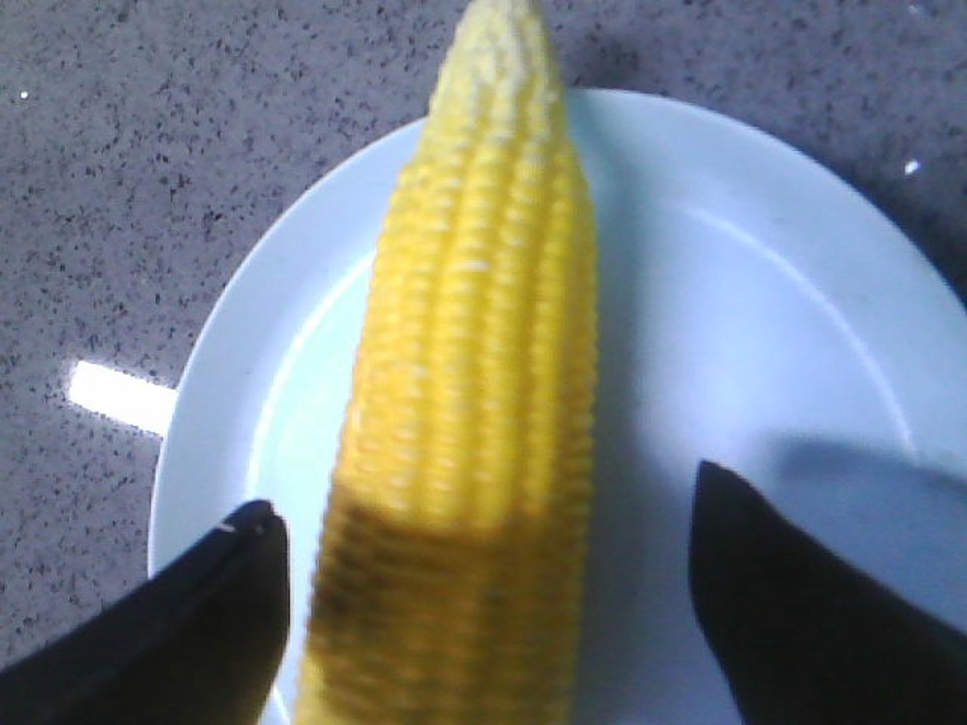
Compute the x-y correction (gripper frame, no approach) needed to point the gripper at the plate at (783, 340).
Answer:
53 mm right and 23 mm up
what's the forward distance to the plate at (783, 340) from the fingertips along the gripper's axis
Answer:
31 mm
